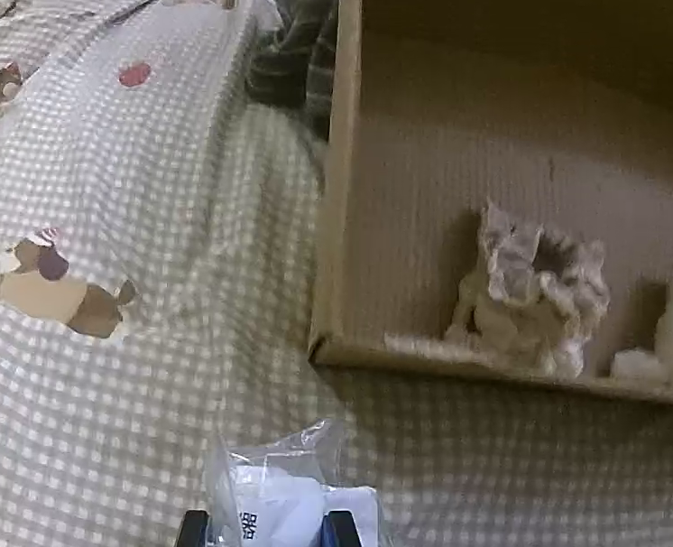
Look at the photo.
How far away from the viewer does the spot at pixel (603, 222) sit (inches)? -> 10.3 inches.
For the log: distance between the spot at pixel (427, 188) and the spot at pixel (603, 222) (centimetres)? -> 9.4 centimetres.
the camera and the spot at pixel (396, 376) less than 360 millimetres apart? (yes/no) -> Yes.
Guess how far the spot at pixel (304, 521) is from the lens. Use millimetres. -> 107 millimetres.
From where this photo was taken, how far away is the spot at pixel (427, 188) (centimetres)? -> 25.7 centimetres.
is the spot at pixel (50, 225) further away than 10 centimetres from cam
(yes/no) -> Yes.
